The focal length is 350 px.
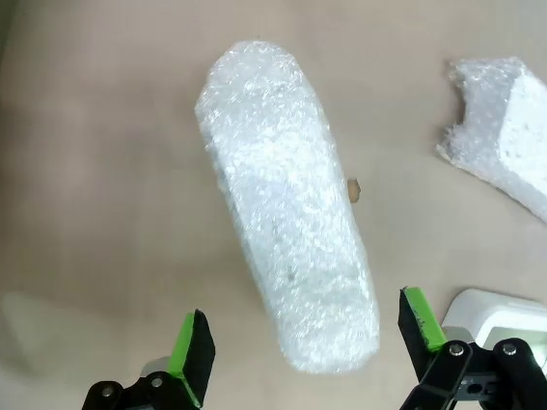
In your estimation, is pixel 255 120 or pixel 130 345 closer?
pixel 255 120

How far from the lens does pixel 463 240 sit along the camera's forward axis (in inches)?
9.86

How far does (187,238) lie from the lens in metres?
0.228

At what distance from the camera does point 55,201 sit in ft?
0.703

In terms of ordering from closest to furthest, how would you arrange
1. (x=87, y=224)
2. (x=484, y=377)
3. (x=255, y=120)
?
1. (x=484, y=377)
2. (x=255, y=120)
3. (x=87, y=224)

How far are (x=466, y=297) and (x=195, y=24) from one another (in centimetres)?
28.4

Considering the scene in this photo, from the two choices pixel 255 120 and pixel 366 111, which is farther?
pixel 366 111

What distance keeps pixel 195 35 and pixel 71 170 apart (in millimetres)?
123

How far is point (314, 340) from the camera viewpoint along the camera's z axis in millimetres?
166

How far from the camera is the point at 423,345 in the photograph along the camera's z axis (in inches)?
3.95

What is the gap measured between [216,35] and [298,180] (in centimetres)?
12.5

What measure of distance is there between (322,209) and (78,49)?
0.196 m

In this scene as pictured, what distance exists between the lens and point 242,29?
20.8cm

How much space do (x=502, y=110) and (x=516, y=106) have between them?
0.036ft

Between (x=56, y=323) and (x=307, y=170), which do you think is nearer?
(x=307, y=170)

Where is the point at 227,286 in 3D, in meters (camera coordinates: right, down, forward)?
(-0.032, 0.056, 0.237)

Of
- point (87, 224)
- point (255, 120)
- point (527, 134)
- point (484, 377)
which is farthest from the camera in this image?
point (87, 224)

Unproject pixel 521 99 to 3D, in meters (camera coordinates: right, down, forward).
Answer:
(0.162, -0.069, 0.180)

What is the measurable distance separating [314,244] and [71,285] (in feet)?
0.616

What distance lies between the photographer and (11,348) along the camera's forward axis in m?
0.230

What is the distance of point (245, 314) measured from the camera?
242 millimetres

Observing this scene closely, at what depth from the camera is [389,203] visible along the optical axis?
0.781 feet

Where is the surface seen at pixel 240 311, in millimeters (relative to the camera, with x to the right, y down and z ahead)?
(-24, 76, 241)
